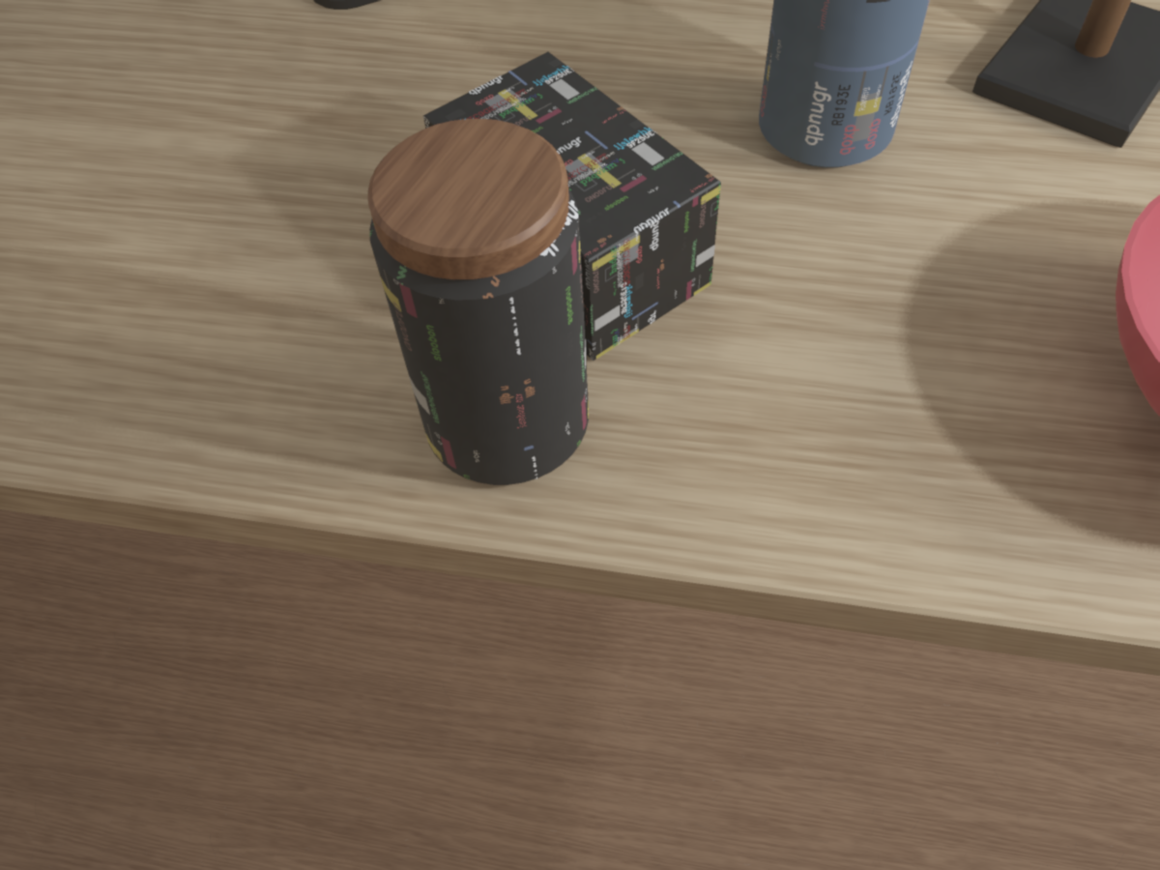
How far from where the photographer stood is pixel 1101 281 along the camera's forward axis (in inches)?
20.51

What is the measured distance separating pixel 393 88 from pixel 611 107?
192 millimetres

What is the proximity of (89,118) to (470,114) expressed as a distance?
0.279 meters

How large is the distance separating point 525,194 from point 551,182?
0.011 metres

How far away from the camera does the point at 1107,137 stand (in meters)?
0.575

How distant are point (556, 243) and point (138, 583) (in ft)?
3.948

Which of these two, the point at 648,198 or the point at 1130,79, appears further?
the point at 1130,79

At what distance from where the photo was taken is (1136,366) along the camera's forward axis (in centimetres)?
43.2

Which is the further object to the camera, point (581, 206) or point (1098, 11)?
point (1098, 11)

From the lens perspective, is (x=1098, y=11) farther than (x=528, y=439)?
Yes

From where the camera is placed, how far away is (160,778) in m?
1.228

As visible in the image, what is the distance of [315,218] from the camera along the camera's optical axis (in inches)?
22.44

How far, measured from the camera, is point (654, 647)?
129.9cm

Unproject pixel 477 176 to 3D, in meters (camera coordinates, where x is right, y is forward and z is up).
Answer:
(-0.037, 0.363, 0.092)

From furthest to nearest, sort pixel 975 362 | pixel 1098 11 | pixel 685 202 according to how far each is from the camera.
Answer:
pixel 1098 11 → pixel 975 362 → pixel 685 202

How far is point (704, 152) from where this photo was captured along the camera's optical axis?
589 millimetres

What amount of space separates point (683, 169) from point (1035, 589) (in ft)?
0.793

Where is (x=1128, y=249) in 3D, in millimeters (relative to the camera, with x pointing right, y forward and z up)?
(239, 444, 81)

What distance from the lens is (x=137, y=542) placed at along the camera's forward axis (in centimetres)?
141.5

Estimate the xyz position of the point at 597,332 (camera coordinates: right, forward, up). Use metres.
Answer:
(0.009, 0.489, 0.049)

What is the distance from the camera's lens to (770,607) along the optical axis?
44.3 centimetres

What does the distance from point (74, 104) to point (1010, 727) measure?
1.162 m

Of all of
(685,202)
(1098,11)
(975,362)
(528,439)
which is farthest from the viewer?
(1098,11)
